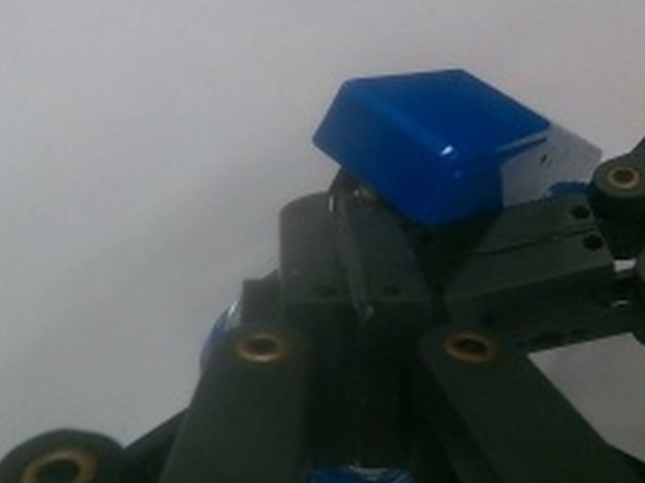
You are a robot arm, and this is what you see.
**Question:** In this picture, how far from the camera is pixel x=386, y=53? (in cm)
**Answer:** 25.5 centimeters

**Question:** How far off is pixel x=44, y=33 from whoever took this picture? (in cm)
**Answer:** 22.5 centimeters

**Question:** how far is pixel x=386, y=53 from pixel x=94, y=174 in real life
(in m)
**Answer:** 0.131 meters

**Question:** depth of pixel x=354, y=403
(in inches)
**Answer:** 2.9 inches

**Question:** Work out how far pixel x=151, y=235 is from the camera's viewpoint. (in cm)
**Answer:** 17.5 centimeters

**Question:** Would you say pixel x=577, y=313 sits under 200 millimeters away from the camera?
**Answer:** yes

